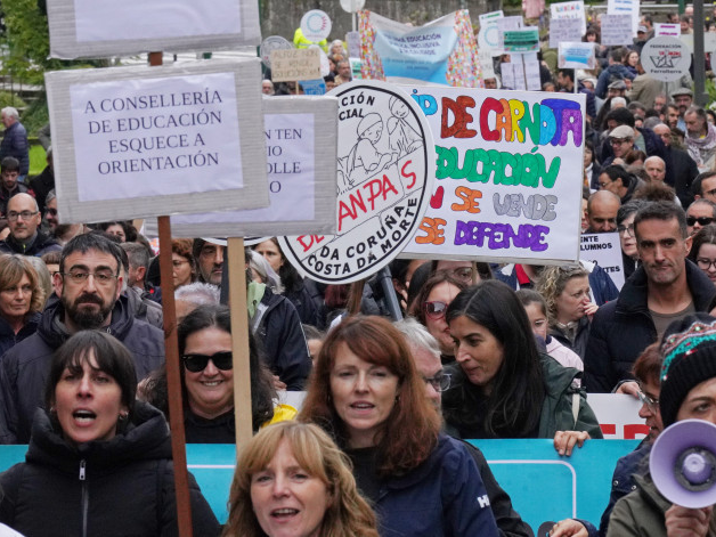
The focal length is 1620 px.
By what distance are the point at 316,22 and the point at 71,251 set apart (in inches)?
848

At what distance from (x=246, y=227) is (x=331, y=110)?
608mm

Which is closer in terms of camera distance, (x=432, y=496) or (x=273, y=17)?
(x=432, y=496)

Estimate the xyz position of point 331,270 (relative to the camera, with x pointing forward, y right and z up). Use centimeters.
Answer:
(701, -12, -1)

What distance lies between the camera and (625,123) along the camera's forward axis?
17.3m

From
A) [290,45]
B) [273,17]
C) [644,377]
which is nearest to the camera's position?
[644,377]

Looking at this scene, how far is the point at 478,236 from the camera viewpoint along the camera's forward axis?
7777 millimetres

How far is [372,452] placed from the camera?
485cm

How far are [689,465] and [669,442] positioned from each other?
0.07 metres

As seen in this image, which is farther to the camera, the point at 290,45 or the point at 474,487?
the point at 290,45

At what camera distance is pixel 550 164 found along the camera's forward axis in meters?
8.01

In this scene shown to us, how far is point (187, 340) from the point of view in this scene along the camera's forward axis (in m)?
5.71

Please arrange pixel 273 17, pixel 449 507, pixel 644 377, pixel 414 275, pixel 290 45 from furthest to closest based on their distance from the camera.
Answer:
1. pixel 273 17
2. pixel 290 45
3. pixel 414 275
4. pixel 644 377
5. pixel 449 507

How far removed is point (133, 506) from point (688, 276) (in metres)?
3.57

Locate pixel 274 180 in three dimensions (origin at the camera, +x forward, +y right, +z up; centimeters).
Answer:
(558, -29, 30)

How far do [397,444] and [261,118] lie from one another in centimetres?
104

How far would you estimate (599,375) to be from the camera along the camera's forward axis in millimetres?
7383

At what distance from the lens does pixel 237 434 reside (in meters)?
5.11

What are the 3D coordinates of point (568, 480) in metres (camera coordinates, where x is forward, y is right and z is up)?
(6.12, 0.79, -0.80)

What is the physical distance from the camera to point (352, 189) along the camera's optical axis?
7150 millimetres

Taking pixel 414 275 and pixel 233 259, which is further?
pixel 414 275

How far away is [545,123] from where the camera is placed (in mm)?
8049

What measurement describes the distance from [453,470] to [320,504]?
0.52m
